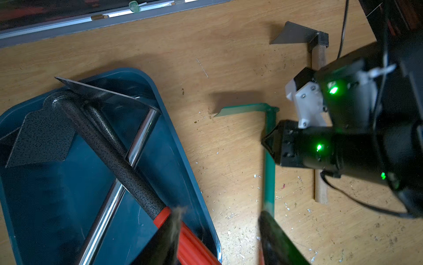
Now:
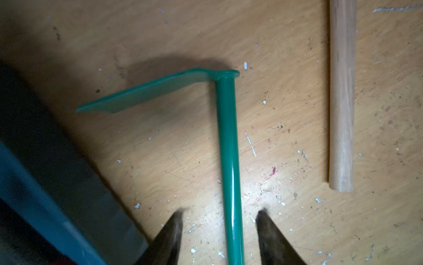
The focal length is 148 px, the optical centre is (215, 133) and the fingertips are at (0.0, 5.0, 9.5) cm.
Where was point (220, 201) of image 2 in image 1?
[252, 199]
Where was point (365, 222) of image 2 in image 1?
[337, 231]
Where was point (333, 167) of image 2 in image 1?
[316, 188]
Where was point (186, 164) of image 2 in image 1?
[234, 172]
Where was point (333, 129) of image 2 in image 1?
[316, 166]
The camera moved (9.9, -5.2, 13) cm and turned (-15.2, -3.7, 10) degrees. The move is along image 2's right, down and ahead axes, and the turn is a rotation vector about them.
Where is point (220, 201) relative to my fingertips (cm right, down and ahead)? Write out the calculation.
Match in image 1: (252, 199)
Lens distortion: small
With the camera's turn undone = (252, 199) rotated by (15.2, 3.7, -10) degrees = (266, 149)
Shift in y = 149 - 201 = -52 px
Pixels from centre = 149 - 133 = 16 px
Depth = (focal length · move down - pixels from centre · move ahead) / shift = (148 · (-5.2) - 16 · 13) / (-52) = (-769.6 - 208) / (-52) = -977.6 / (-52) = 18.8 cm
Right of the camera ≈ 0.7 cm
Down from the camera ≈ 8.0 cm
Offset = (right, down, depth) - fingertips = (0.7, 8.0, 18.8) - (0.0, 5.0, 9.5) = (0.7, 3.0, 9.3) cm
Would the fingertips close on that exact spot? no
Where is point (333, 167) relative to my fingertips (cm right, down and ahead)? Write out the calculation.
Match in image 1: (316, 188)
Lens distortion: small, but non-square pixels can throw off triangulation
Depth ≈ 17.4 cm
Right of the camera ≈ 13.8 cm
Down from the camera ≈ 3.8 cm
Offset = (right, down, depth) - fingertips = (13.8, 3.8, 17.4) - (0.0, 5.0, 9.5) = (13.8, -1.2, 7.9) cm
Would the fingertips close on that exact spot? no
